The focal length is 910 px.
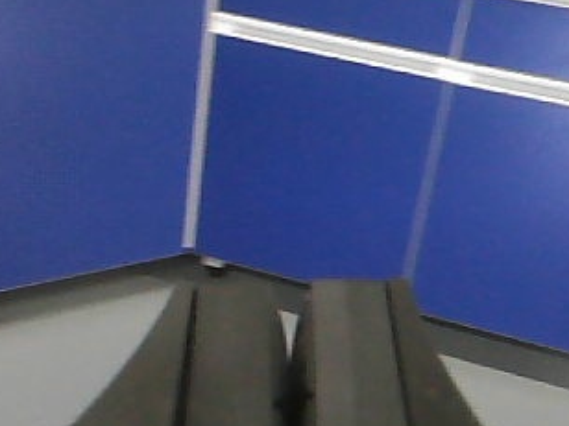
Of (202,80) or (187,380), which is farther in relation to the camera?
(202,80)

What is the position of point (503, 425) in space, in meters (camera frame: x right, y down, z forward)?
(0.348, 0.336, 1.506)

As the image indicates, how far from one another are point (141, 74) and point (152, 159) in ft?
0.527

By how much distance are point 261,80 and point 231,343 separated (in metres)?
1.389

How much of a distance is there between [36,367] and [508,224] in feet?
2.544

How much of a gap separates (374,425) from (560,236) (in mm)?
1423

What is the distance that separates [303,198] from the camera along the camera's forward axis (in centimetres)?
155.4

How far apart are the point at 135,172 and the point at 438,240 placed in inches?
20.29

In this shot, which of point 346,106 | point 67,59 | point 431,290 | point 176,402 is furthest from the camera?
point 431,290

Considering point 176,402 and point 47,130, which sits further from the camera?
point 47,130

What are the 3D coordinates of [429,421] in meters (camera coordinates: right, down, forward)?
(0.014, 0.020, 0.091)

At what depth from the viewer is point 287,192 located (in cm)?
155.9

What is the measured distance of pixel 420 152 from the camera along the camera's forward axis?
1.453 meters

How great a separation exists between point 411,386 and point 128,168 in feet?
4.762

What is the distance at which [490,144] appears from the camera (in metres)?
1.411

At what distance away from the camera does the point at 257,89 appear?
148.4cm

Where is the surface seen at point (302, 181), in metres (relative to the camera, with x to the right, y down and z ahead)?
(0.028, -0.053, 1.541)

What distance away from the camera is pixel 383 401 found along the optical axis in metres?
0.093

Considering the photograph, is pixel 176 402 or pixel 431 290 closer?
pixel 176 402

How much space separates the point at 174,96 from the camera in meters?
1.487

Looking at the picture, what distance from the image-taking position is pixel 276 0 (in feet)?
4.602

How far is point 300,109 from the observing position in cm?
147.8

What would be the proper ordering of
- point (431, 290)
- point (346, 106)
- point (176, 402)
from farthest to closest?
point (431, 290) > point (346, 106) > point (176, 402)
